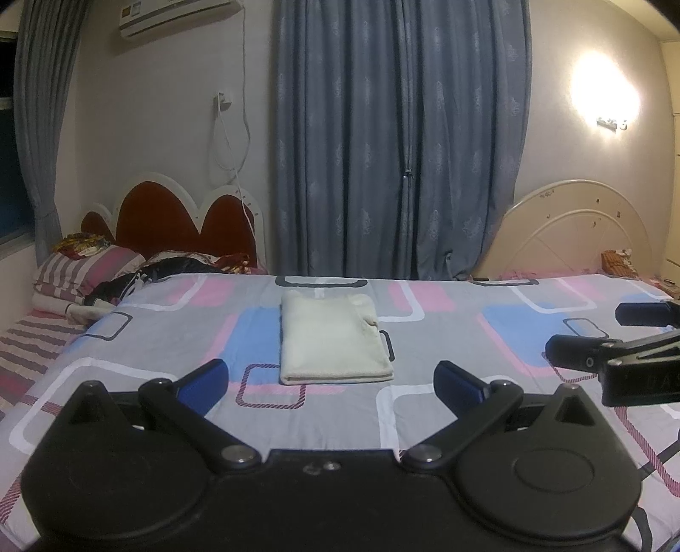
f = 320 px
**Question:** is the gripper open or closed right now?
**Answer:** The gripper is open, with a wide gap between its fingers.

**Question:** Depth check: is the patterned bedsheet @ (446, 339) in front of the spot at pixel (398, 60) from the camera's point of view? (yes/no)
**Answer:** yes

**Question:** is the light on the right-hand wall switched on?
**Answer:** yes, it's on

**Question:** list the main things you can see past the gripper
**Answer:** folded cloth, beds, headboards, curtains, pillow, air conditioner, wall lamp

